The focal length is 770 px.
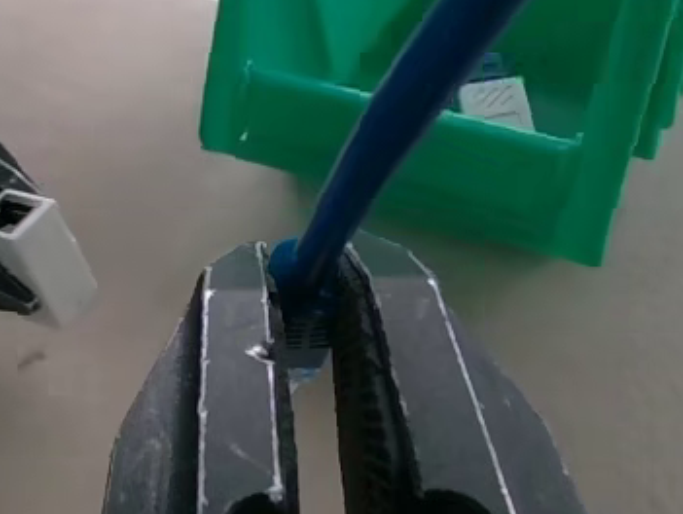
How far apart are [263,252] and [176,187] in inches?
7.10

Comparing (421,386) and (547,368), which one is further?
(547,368)

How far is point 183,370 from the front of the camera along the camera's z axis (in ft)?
0.233

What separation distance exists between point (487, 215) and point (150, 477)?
0.166 m

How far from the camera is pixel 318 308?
0.089 meters

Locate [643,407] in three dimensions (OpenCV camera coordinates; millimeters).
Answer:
(70, 35, 198)

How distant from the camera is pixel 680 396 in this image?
0.198 metres

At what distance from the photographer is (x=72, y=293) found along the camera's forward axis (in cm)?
20.8

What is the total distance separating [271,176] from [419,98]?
19.9 centimetres

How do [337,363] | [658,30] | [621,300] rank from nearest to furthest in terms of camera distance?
1. [337,363]
2. [658,30]
3. [621,300]

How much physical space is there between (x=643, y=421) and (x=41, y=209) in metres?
0.156

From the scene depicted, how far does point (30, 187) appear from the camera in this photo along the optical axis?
202 mm

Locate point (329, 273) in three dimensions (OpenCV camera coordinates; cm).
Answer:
(-0.1, 0.2, 8.4)

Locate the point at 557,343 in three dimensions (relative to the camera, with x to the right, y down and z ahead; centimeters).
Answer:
(5.4, 2.2, 21.0)

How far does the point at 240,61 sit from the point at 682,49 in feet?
0.378

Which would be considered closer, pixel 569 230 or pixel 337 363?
pixel 337 363

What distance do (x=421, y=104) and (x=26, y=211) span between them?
159 mm

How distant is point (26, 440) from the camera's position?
20.8 centimetres

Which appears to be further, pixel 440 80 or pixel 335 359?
pixel 335 359

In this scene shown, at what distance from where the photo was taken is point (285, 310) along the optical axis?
9.0 centimetres

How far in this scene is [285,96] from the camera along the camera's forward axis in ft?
0.749

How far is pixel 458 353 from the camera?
0.073 meters

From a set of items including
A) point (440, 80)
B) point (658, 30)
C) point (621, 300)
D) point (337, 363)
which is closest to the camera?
point (440, 80)
